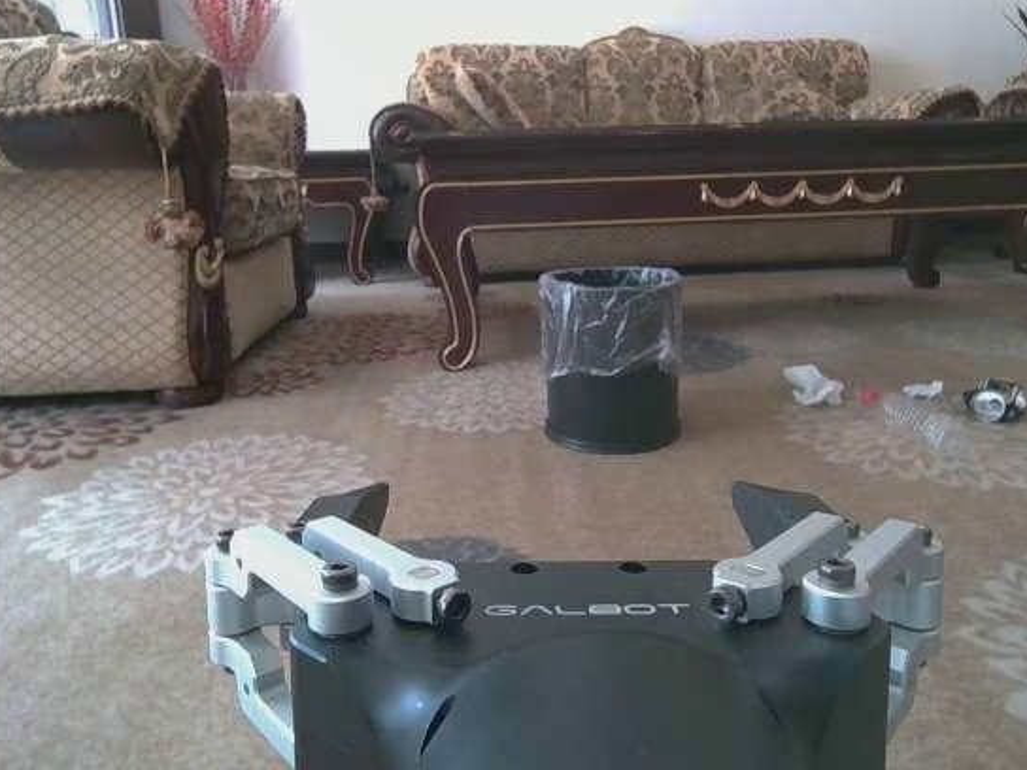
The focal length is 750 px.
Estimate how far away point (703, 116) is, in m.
3.172
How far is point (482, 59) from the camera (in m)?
3.215
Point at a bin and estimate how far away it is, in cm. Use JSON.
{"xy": [610, 318], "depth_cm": 110.8}
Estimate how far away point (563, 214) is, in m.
1.601
